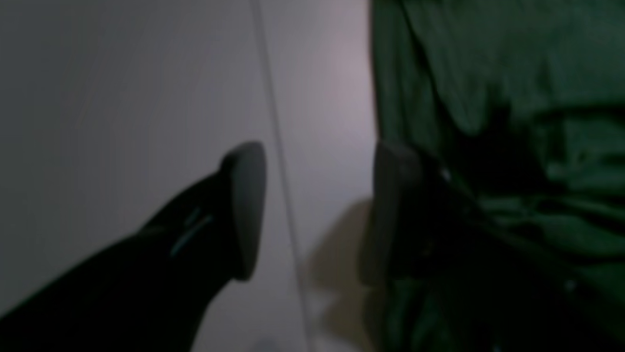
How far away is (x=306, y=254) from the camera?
0.18 m

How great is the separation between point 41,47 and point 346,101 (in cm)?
18.6

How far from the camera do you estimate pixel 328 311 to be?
0.576 ft

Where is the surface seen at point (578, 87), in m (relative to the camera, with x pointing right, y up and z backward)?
(0.213, 0.071, -0.246)

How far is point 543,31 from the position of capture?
26.3 centimetres

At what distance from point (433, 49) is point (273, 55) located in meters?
0.12

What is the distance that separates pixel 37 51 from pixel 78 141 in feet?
0.21

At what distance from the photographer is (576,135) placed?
23.2cm

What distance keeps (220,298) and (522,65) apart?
0.27m

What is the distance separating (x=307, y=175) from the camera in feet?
0.65

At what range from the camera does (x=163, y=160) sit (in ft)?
0.62

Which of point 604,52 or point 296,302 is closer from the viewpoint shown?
point 296,302

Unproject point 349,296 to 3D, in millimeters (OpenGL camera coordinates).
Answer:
(22, -69, -179)

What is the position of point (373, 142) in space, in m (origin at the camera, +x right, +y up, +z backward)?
(0.041, 0.022, -0.212)

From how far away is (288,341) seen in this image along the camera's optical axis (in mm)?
168

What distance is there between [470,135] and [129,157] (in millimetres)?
214

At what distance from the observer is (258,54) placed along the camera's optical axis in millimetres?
219

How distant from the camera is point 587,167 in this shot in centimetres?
22.3

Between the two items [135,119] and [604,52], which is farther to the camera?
[604,52]

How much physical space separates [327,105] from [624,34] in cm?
29.6

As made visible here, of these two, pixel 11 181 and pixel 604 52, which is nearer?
pixel 11 181
